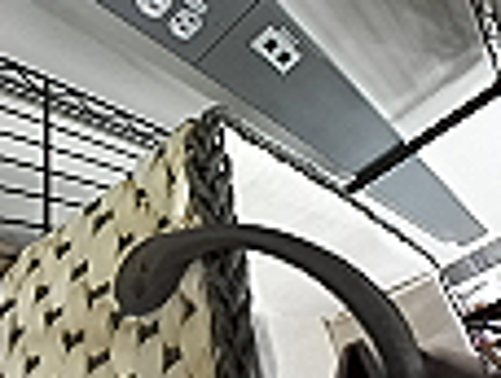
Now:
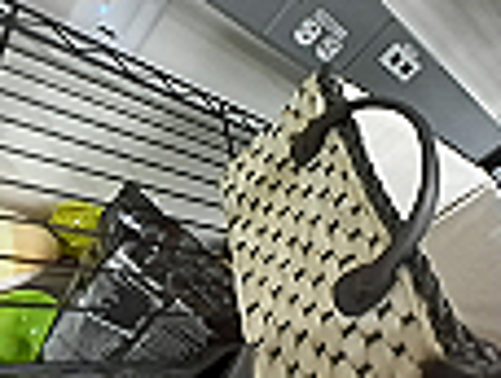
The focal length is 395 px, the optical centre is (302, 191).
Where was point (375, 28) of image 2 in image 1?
[244, 6]
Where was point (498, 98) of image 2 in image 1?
[392, 99]
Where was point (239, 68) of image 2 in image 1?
[75, 38]
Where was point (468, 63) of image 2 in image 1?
[358, 58]
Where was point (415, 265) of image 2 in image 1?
moved
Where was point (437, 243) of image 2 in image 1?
hidden
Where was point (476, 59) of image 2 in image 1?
[367, 54]
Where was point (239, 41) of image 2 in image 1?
[69, 3]
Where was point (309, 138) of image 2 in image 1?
moved
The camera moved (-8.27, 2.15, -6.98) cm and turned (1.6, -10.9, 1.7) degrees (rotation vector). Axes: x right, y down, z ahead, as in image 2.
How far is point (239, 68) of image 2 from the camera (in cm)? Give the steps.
Match in image 1: (75, 38)
Lens distortion: small
With the camera's turn undone = (75, 38) rotated by (-1.6, 10.9, -1.7) degrees = (164, 68)
Parallax in x = 164 - 239 = -75 px
Pixels from centre = 164 - 302 = -138 px
Depth = (focal length × move right - pixels from centre × move ahead) / parallax = (395 × (-8.27) - (-138) × (-6.98)) / (-75) = (-3266.65 - 963.24) / (-75) = -4229.89 / (-75) = 56.4 cm
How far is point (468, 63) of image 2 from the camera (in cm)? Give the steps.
Match in image 1: (358, 58)
Lens distortion: small
With the camera's turn undone = (358, 58) rotated by (-1.6, 10.9, -1.7) degrees = (433, 62)
Parallax in x = 433 - 468 = -35 px
Pixels from centre = 433 - 302 = 131 px
Depth = (focal length × move right - pixels from centre × move ahead) / parallax = (395 × (-8.27) - 131 × (-6.98)) / (-35) = (-3266.65 - (-914.38)) / (-35) = -2352.27 / (-35) = 67.2 cm
